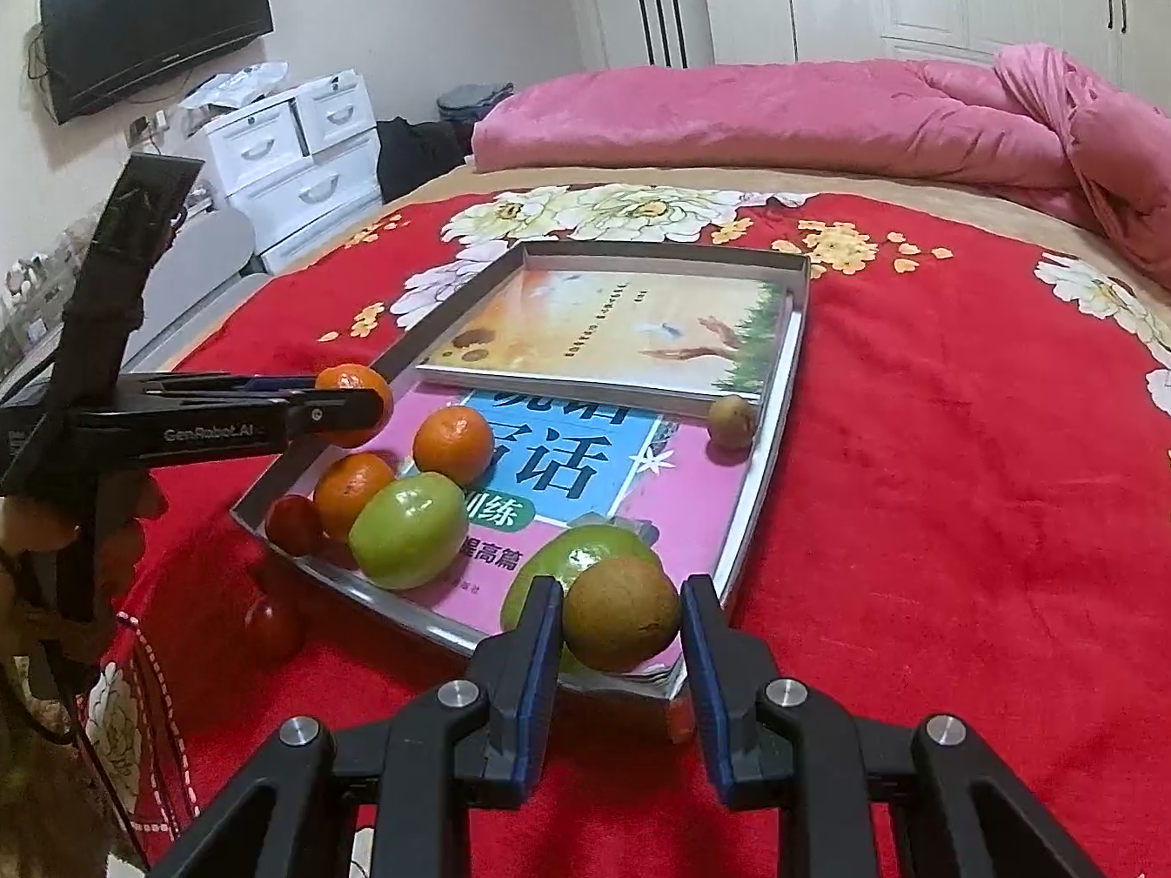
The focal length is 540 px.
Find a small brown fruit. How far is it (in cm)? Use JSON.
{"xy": [729, 415], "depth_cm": 22.8}
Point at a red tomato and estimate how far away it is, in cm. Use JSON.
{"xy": [294, 521], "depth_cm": 20.6}
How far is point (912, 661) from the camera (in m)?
0.152
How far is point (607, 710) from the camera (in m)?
0.144
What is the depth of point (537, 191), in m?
0.546
